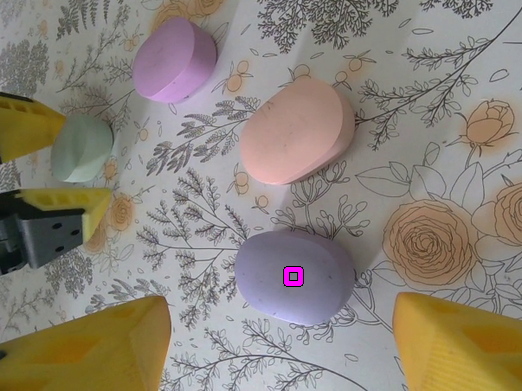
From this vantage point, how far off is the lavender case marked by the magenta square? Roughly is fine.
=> 154 mm.
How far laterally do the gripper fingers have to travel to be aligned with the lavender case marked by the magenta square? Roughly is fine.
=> Right: 7 mm.
